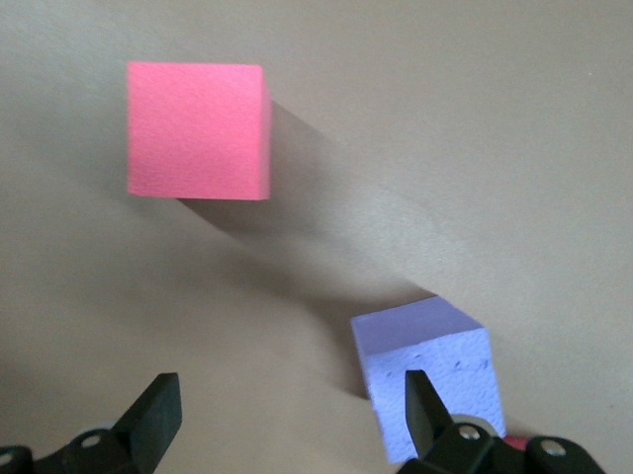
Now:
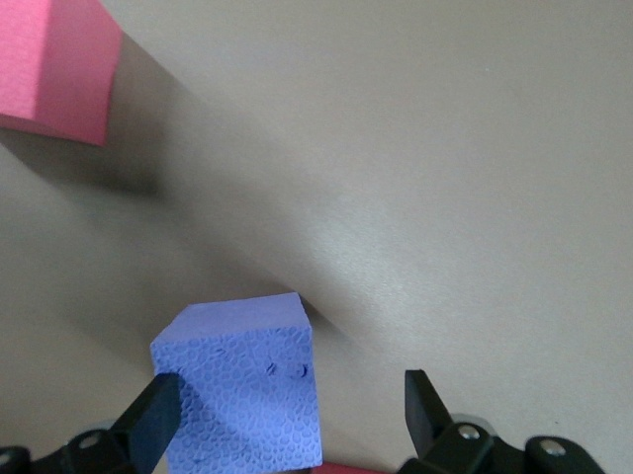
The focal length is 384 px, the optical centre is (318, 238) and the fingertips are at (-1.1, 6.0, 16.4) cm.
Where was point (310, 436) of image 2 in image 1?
[494, 415]
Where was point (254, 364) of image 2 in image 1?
[445, 363]
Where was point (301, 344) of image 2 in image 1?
[481, 343]
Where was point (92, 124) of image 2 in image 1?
[266, 184]
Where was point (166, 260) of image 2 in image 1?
[326, 281]
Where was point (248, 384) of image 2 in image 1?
[442, 380]
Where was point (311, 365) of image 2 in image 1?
[490, 359]
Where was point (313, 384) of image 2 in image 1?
[493, 374]
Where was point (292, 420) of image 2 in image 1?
[478, 403]
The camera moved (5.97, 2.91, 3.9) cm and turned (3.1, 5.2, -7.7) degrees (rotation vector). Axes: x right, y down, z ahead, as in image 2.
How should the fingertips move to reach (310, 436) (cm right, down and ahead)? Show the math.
Same point in image 1: (494, 415)
Lens distortion: small
Corrected for the turn = (494, 415) rotated by (-3.1, -5.2, 7.7) degrees = (432, 454)
Shift in x = 432 − 310 = 122 px
Pixels from centre = 432 − 318 = 114 px
Depth = (focal length × move right − pixels from centre × move ahead) / shift = (384 × 5.97 − 114 × 3.9) / 122 = (2292.48 − 444.6) / 122 = 1847.88 / 122 = 15.1 cm
Right of the camera = (x − centre x) × depth / focal length = (310 − 318) × 15.1 / 384 = -0.3 cm
Down from the camera = (y − centre y) × depth / focal length = (436 − 238) × 15.1 / 384 = 7.8 cm
Offset = (right, down, depth) − fingertips = (-0.3, 7.8, 15.1) − (-1.1, 6.0, 16.4) = (0.8, 1.8, -1.3) cm
Between the fingers? maybe
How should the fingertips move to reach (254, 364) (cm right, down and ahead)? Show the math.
Same point in image 1: (445, 363)
Lens distortion: small
Corrected for the turn = (445, 363) rotated by (-3.1, -5.2, 7.7) degrees = (391, 397)
Shift in x = 391 − 254 = 137 px
Pixels from centre = 391 − 318 = 73 px
Depth = (focal length × move right − pixels from centre × move ahead) / shift = (384 × 5.97 − 73 × 3.9) / 137 = (2292.48 − 284.7) / 137 = 2007.78 / 137 = 14.7 cm
Right of the camera = (x − centre x) × depth / focal length = (254 − 318) × 14.7 / 384 = -2.4 cm
Down from the camera = (y − centre y) × depth / focal length = (364 − 238) × 14.7 / 384 = 4.8 cm
Offset = (right, down, depth) − fingertips = (-2.4, 4.8, 14.7) − (-1.1, 6.0, 16.4) = (-1.3, -1.2, -1.7) cm
Between the fingers? maybe
